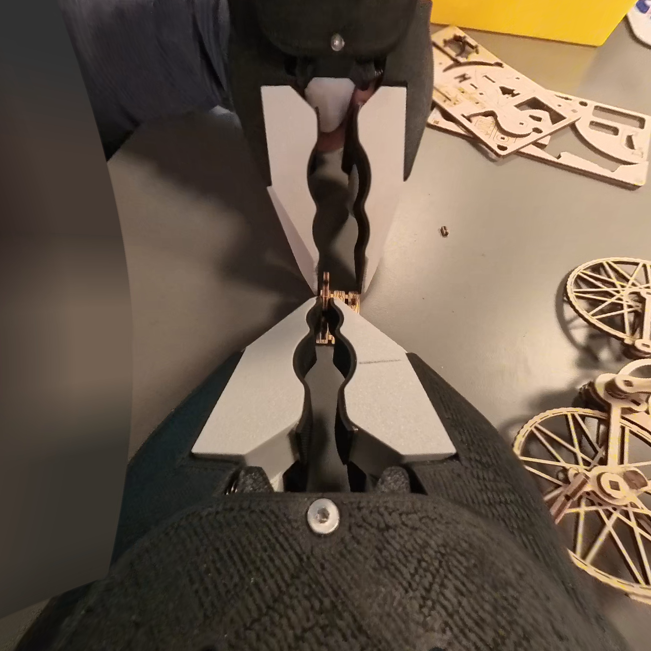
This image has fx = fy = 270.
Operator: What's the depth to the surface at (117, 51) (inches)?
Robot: Looks like 8.0 in.
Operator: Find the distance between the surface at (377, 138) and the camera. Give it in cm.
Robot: I'd estimate 13.8 cm.
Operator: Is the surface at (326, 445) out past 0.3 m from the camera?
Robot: Nope
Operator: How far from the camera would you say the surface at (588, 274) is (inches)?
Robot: 6.8 in or so.
